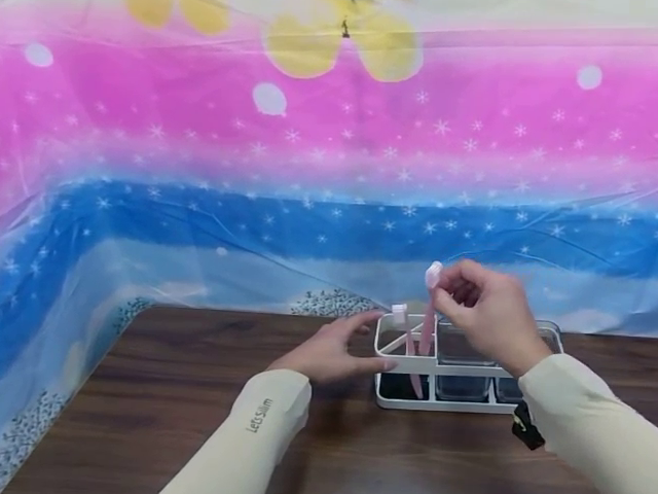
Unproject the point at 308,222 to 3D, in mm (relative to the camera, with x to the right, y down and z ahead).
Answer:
(-26, -36, 709)

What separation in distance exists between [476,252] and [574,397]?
366mm

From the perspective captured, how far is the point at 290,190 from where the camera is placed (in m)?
0.686

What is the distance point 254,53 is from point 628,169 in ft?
1.525

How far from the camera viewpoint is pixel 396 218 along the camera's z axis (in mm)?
687

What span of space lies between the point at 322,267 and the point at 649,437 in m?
0.501

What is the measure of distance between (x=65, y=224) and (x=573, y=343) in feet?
2.384

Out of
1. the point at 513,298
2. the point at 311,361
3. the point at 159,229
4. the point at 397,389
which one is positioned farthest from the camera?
the point at 159,229

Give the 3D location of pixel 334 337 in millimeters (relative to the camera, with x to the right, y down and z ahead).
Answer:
(7, 113, 576)

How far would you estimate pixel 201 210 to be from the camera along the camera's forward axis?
742 millimetres

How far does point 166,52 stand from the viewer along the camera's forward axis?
0.628m

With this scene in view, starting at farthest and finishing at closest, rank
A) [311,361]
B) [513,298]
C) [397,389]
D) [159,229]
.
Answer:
[159,229]
[397,389]
[311,361]
[513,298]

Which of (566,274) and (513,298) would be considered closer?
(513,298)

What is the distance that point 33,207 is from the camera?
0.654 m

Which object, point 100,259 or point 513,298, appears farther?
point 100,259

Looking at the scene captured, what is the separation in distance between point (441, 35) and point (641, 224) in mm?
366

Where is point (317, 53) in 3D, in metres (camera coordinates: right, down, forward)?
(-0.010, -0.231, 0.591)

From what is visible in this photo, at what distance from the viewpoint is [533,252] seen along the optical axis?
27.22 inches

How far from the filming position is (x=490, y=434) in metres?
0.599

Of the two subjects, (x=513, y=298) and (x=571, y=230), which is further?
(x=571, y=230)

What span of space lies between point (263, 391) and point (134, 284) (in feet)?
1.468

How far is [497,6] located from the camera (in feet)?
1.794

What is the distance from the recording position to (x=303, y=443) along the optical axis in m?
0.597
